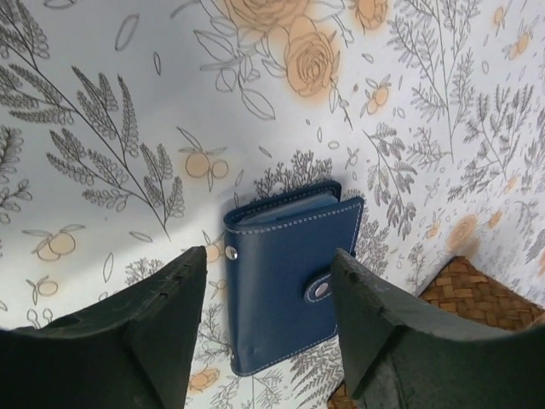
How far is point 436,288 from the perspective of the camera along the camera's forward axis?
0.33 meters

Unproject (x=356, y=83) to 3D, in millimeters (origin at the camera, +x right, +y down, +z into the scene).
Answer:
(41, -59, 181)

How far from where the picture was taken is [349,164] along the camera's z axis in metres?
0.20

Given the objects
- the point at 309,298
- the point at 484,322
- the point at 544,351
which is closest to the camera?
the point at 544,351

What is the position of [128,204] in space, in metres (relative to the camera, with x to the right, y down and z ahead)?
(-0.057, 0.000, 0.145)

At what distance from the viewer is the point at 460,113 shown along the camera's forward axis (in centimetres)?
24.2

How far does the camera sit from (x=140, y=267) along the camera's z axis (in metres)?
0.16

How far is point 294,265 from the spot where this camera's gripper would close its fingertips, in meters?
0.04

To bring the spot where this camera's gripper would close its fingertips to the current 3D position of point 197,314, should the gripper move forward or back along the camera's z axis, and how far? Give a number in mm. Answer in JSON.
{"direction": "back", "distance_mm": 20}

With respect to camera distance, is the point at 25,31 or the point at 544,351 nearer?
the point at 544,351

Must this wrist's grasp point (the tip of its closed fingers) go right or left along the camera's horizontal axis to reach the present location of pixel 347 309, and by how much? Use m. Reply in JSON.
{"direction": "right", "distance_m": 0.026}

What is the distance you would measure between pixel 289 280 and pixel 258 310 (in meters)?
0.02

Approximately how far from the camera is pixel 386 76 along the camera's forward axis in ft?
0.62

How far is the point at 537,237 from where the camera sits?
1.483ft

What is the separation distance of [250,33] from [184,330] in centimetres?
11.0

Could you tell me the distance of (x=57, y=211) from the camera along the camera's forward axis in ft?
0.43

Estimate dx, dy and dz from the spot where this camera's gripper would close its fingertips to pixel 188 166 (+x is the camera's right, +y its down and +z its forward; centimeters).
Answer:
(-3.2, -3.6, 0.3)

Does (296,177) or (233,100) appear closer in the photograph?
(233,100)

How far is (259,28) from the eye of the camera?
142 mm

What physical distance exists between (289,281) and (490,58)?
0.624 feet

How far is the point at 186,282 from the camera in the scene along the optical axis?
0.11 meters

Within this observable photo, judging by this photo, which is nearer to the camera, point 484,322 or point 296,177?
point 296,177

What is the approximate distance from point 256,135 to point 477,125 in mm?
182

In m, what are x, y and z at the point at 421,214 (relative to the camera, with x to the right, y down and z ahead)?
(0.110, 0.007, 0.271)

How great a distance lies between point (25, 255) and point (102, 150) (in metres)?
0.05

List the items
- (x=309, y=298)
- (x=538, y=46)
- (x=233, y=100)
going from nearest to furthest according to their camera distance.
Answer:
(x=233, y=100), (x=309, y=298), (x=538, y=46)

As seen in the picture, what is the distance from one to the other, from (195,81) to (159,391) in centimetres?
10.4
